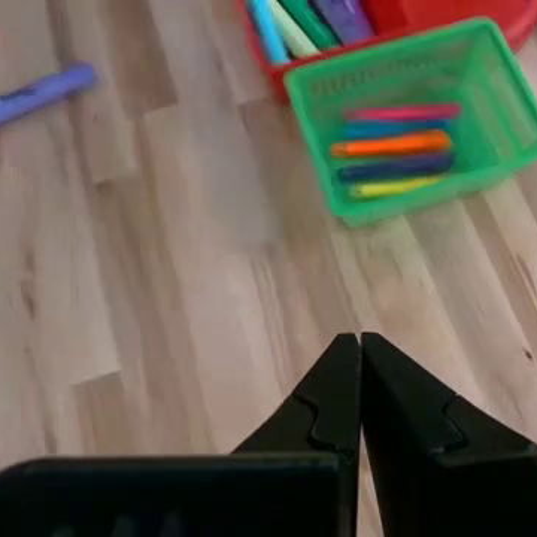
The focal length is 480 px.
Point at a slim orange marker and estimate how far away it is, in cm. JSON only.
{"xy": [431, 140], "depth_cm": 35.6}
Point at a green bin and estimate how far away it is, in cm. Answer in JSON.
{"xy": [451, 64], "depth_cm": 36.0}
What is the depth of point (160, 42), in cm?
40.5
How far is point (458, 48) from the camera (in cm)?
34.7
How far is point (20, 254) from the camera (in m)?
0.350
